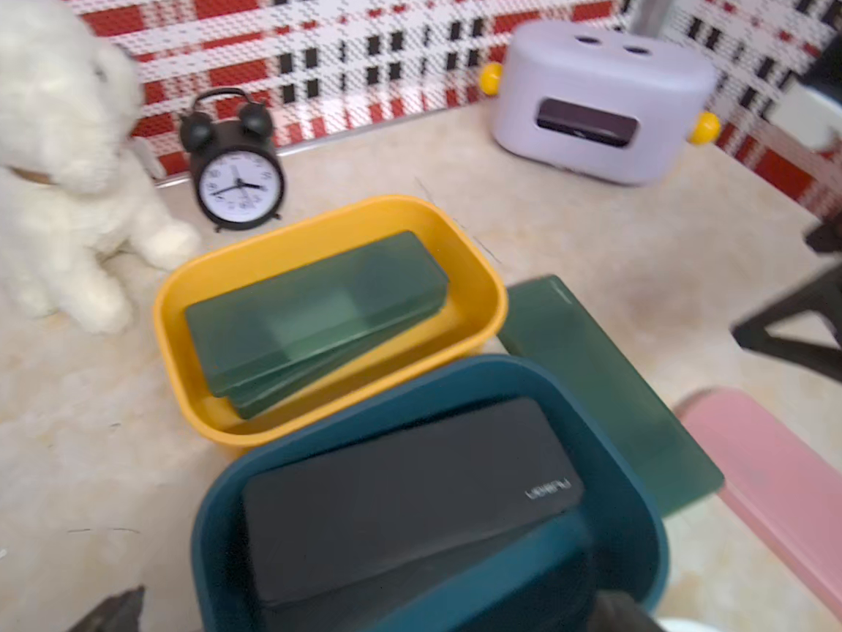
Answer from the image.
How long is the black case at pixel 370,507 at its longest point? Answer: Around 19.2 cm long.
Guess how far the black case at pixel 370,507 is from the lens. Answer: Estimated at 28.0 cm.
